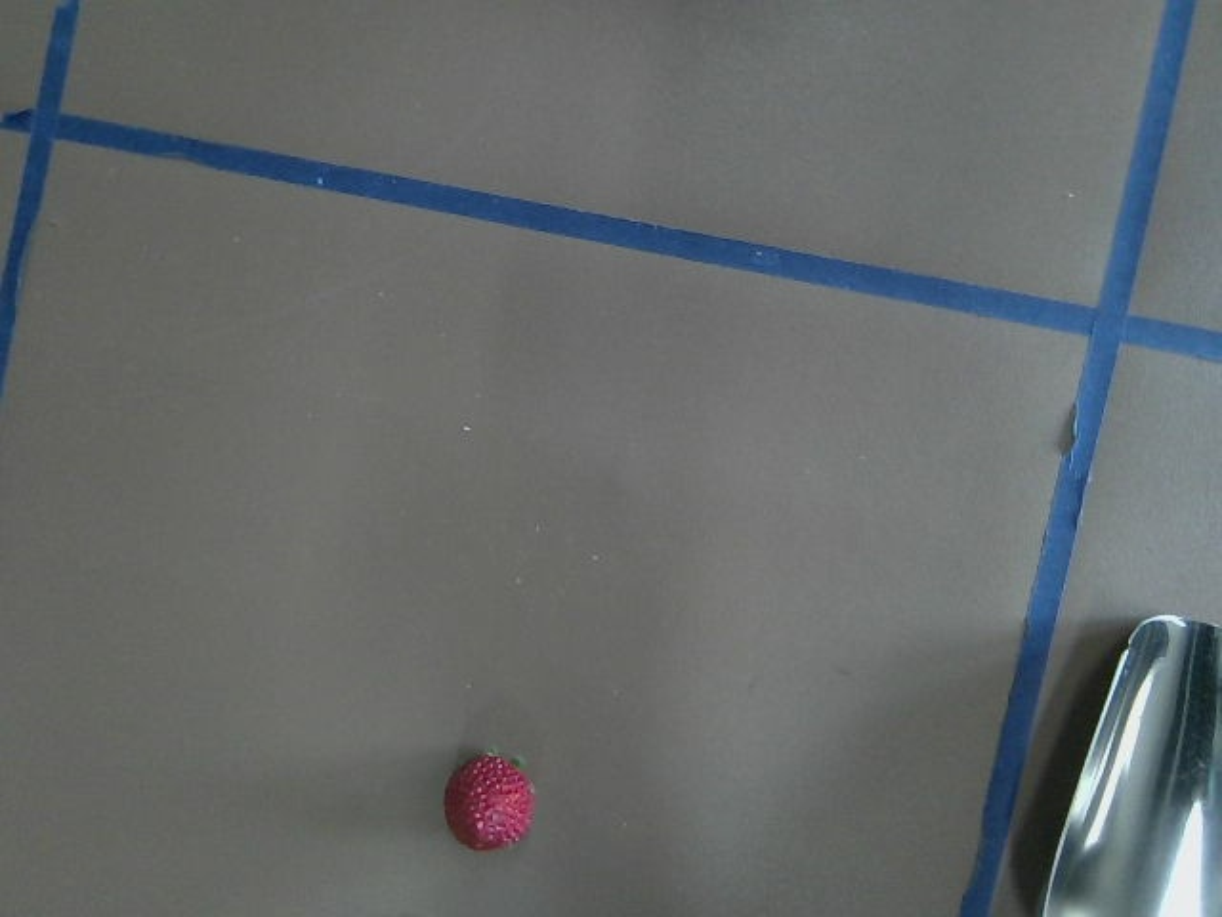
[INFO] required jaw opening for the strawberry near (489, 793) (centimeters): 3.0
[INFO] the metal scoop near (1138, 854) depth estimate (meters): 0.286
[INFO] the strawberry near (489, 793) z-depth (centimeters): 30.3
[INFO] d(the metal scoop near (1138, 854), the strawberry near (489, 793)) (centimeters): 21.5
